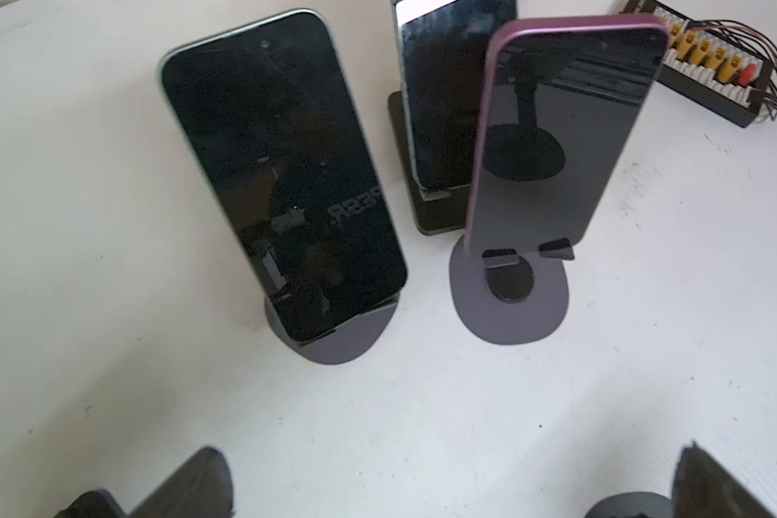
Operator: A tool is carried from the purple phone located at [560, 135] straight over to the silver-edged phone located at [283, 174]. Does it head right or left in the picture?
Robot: left
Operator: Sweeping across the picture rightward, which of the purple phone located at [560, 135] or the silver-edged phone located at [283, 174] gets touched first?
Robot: the silver-edged phone
